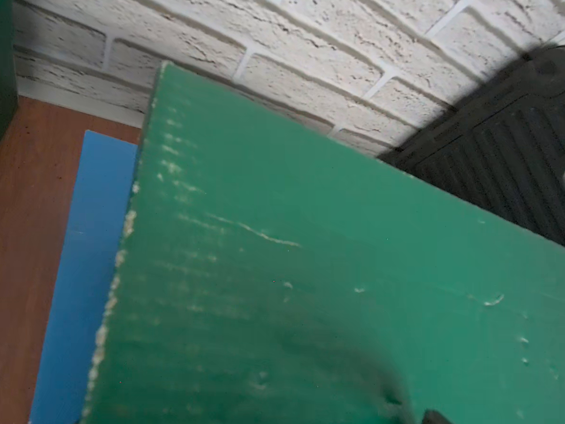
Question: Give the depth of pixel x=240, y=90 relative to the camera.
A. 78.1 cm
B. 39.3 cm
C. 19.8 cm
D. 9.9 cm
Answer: B.

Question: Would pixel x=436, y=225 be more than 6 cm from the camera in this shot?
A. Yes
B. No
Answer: A.

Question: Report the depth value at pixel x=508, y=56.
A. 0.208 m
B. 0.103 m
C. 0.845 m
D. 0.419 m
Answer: D.

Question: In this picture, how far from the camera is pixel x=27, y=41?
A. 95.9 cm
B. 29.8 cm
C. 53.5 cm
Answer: B.

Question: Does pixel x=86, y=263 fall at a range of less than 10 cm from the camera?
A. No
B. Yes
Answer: A.

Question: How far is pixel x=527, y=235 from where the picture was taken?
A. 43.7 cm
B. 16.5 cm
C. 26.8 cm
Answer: B.

